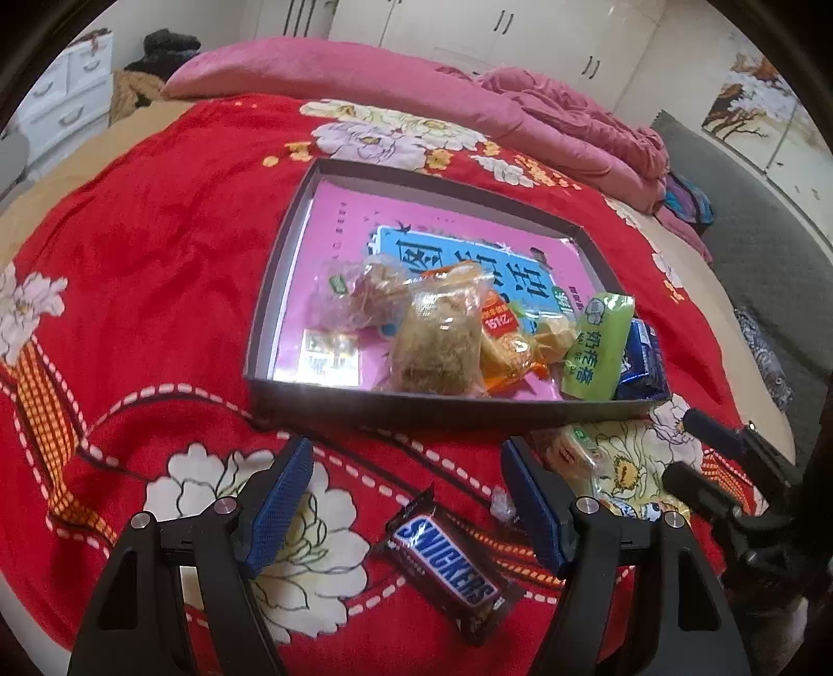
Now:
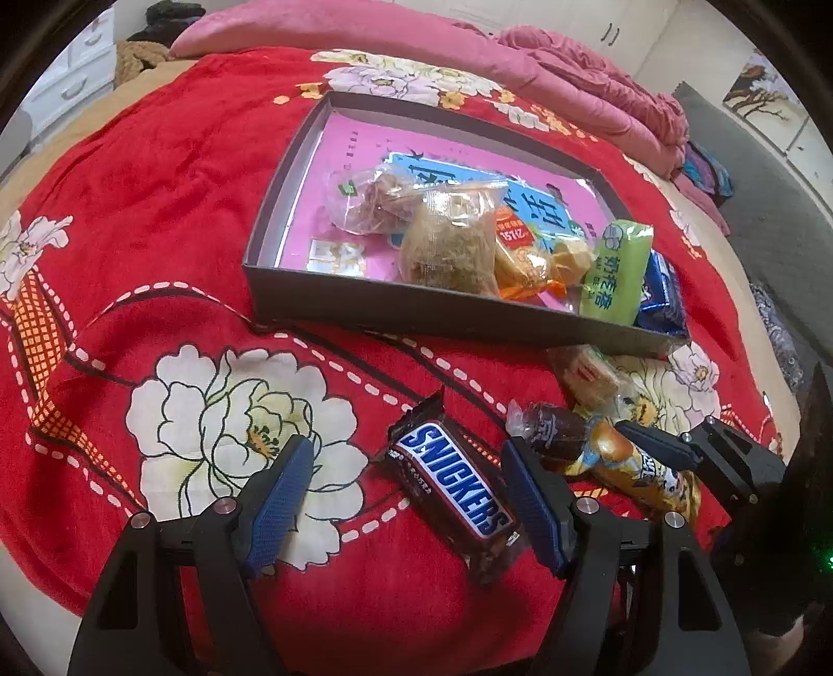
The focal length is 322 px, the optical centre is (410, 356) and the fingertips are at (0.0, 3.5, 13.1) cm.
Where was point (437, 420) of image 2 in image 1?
[428, 512]
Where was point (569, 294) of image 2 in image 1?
[551, 371]
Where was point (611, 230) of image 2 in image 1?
[593, 305]
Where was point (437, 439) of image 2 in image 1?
[428, 530]
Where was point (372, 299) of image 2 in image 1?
[367, 404]
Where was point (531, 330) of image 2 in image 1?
[515, 416]
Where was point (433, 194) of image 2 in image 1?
[421, 295]
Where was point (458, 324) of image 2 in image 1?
[446, 419]
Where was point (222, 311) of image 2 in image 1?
[226, 414]
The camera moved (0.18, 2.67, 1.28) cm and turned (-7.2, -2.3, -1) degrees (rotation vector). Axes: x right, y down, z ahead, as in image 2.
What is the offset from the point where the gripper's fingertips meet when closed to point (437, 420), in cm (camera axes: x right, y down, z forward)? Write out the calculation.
In image 1: (428, 512)
Lens distortion: too large to triangulate
Depth ≈ 12.0 cm
Right of the camera = (x - centre x) × depth / focal length = (437 - 410) × 12.0 / 322 = 1.0 cm
Down from the camera = (y - centre y) × depth / focal length = (420 - 356) × 12.0 / 322 = 2.4 cm
Offset = (right, down, depth) - fingertips = (1.0, 2.4, 12.0) - (0.0, 3.5, 13.1) = (1.0, -1.1, -1.1) cm
Between the fingers? maybe
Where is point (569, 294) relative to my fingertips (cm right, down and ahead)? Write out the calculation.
In image 1: (551, 371)
Lens distortion: too large to triangulate
Depth ≈ 19.0 cm
Right of the camera ≈ 10.4 cm
Down from the camera ≈ -4.1 cm
Offset = (right, down, depth) - fingertips = (10.4, -4.1, 19.0) - (0.0, 3.5, 13.1) = (10.4, -7.6, 5.9) cm
Between the fingers? no
